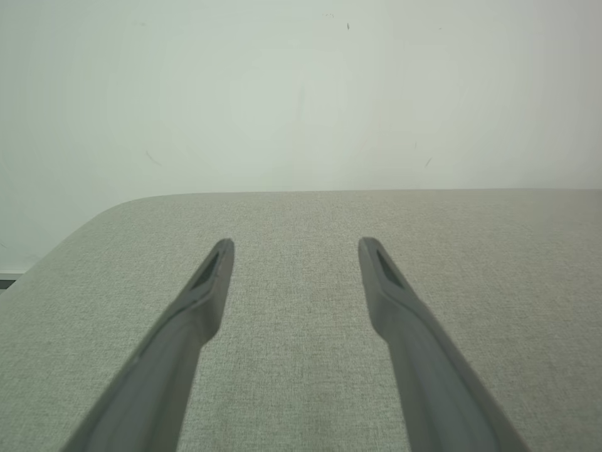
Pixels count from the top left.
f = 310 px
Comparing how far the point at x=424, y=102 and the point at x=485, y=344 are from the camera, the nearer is the point at x=485, y=344.
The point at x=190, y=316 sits 8 centimeters from the camera.
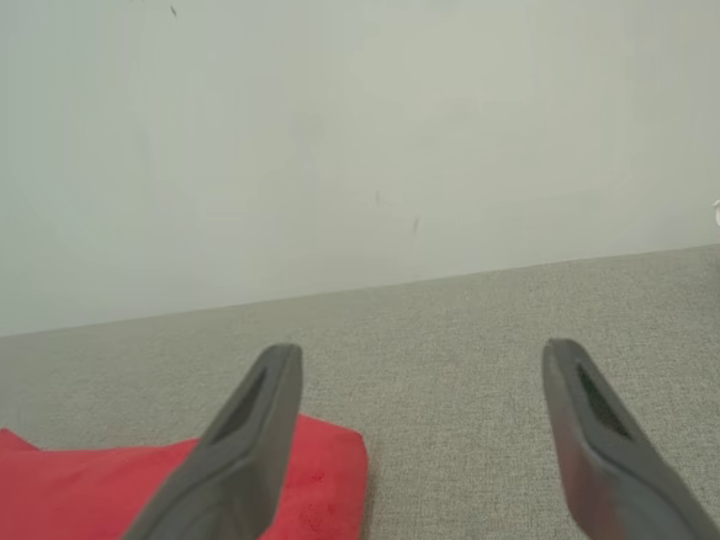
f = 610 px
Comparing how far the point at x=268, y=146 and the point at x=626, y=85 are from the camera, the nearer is the point at x=626, y=85.
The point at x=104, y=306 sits 78 centimeters from the camera.
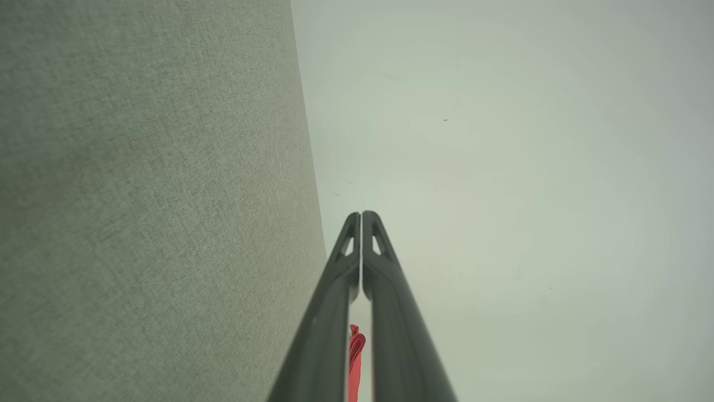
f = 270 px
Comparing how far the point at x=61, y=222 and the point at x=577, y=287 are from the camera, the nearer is the point at x=61, y=222.
